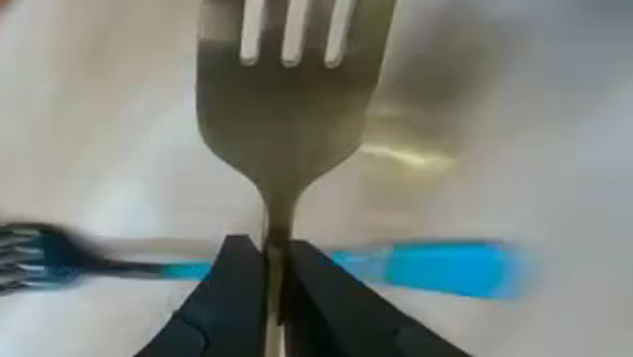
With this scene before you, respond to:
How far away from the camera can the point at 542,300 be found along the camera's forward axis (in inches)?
7.72

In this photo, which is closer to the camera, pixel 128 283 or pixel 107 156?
pixel 107 156

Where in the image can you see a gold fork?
(297, 57)

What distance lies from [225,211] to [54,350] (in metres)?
0.074

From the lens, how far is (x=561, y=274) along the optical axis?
0.630 ft

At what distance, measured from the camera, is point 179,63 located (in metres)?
0.144

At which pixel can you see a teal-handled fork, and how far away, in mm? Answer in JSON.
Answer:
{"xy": [172, 266], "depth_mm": 173}

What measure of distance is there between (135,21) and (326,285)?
0.084 metres

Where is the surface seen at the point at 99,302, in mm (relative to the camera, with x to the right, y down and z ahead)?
(-64, 37, 176)

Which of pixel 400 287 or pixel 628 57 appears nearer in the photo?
pixel 628 57

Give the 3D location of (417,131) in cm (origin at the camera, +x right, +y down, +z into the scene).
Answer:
(2.5, -1.2, 16.3)

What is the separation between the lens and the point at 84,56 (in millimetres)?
140

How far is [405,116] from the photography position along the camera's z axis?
0.525ft

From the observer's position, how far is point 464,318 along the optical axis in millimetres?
196

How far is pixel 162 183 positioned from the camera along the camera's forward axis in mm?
159

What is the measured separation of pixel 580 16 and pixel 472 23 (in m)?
0.025

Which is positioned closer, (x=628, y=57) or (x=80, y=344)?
(x=628, y=57)

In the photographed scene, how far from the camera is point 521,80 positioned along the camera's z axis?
0.523ft

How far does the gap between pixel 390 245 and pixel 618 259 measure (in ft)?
0.218
